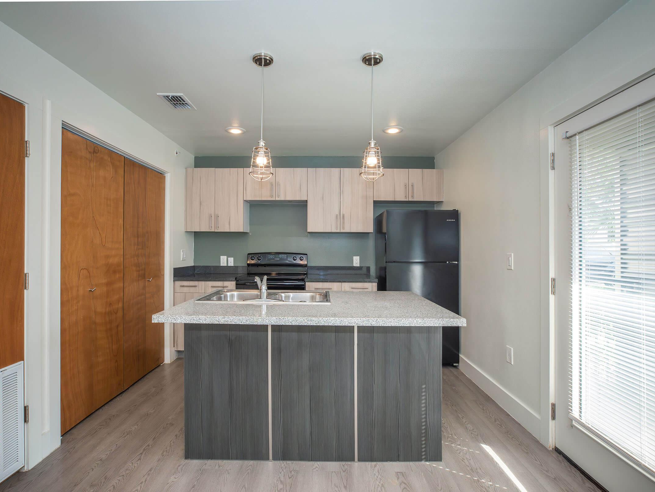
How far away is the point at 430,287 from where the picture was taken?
3.64 metres

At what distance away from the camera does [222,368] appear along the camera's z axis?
203 cm

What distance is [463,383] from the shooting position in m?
3.25

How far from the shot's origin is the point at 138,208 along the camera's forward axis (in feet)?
10.5

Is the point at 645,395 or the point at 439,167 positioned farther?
the point at 439,167

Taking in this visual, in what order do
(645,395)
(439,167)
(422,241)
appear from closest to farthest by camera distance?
1. (645,395)
2. (422,241)
3. (439,167)

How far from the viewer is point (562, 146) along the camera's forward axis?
2113mm

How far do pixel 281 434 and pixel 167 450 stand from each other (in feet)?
2.43

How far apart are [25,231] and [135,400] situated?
63.9 inches

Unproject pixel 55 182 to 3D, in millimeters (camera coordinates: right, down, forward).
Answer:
(-1713, -398, 2181)

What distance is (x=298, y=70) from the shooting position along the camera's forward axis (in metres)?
2.29

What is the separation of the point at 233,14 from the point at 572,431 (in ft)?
9.68

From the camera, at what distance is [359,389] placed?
2.02m

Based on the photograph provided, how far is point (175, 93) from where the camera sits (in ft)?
8.65

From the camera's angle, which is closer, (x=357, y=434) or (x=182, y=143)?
(x=357, y=434)

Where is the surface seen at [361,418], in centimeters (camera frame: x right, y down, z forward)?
(20, 101, 202)

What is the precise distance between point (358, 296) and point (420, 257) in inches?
52.3

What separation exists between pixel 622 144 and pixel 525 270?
1016 mm

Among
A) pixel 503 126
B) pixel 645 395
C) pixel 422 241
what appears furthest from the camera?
pixel 422 241

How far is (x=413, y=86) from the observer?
8.26ft

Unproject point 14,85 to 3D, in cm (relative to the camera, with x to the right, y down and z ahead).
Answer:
(-170, -87, 188)

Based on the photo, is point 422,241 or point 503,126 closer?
point 503,126

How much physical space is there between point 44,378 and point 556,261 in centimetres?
322
